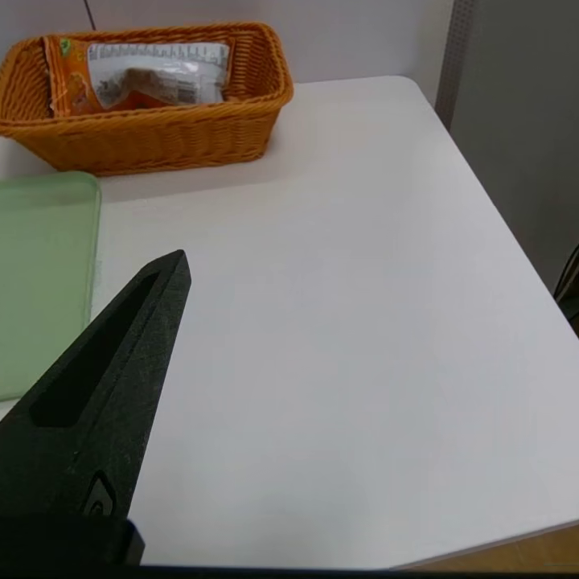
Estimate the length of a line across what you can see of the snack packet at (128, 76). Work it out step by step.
Real size ≈ 19.6 cm
Edges: (50, 76), (225, 76)
Size in the image = 225 − 50 = 175 px
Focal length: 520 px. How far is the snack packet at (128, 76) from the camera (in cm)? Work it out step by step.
Distance from the camera = focal length × real size / size in the image = 520 × 19.6 / 175 = 58.2 cm
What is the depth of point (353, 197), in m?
0.552
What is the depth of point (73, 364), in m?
0.083
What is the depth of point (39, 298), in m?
0.446
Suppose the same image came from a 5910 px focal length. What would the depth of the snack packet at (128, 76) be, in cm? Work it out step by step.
Distance from the camera = focal length × real size / size in the image = 5910 × 19.6 / 175 = 661.9 cm
